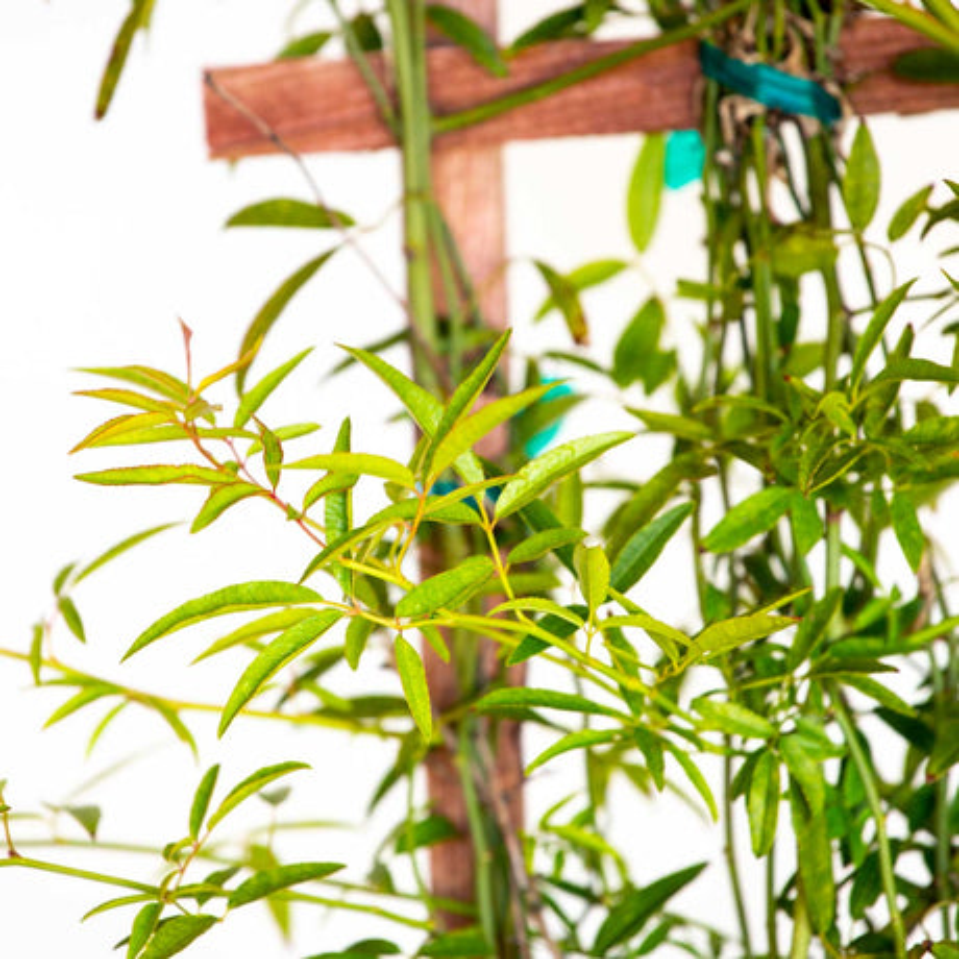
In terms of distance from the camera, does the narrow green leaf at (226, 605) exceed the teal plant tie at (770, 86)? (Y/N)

N

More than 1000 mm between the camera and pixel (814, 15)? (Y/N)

N

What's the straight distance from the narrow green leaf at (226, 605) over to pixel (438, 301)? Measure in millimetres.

292 mm

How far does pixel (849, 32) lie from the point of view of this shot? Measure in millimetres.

649 mm

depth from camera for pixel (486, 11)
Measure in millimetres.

684 mm

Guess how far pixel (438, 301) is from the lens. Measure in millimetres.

684 mm

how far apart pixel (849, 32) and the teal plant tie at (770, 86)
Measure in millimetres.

65 mm

